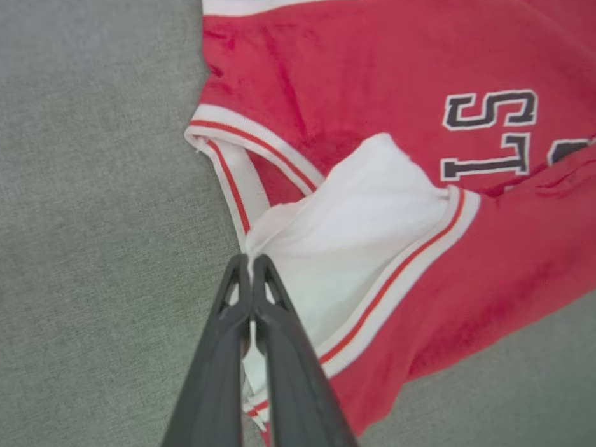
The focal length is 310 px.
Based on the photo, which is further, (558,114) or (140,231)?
(558,114)

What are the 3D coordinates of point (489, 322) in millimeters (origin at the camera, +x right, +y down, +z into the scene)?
(106, 55, 186)

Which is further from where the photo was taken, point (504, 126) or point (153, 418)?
point (504, 126)

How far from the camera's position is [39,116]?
154 mm

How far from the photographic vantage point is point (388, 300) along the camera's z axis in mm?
169

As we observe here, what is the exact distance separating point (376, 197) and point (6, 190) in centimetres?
19.9

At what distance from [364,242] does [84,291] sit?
5.84 inches

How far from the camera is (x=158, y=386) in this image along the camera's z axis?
0.156m

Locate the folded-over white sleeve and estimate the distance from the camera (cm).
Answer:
[350, 250], 16.0 cm

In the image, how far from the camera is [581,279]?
0.196 meters

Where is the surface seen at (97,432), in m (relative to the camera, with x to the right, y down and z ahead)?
(-0.103, 0.110, 0.148)

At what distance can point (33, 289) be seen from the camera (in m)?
0.146

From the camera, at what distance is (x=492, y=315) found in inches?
7.37

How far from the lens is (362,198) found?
0.157 m

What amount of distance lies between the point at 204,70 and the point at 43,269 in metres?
0.141

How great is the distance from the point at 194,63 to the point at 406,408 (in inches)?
9.00

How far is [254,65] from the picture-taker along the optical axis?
0.569 ft
